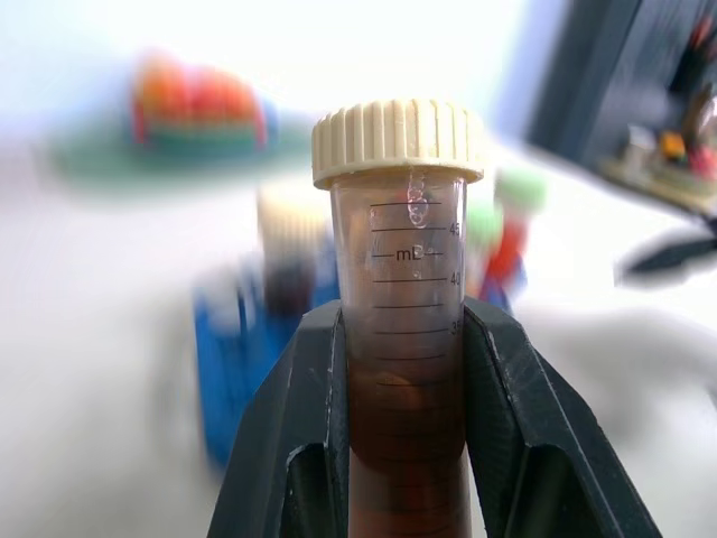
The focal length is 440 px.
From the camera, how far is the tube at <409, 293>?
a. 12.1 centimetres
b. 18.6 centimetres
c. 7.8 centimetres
c
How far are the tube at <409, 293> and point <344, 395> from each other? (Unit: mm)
22 millimetres
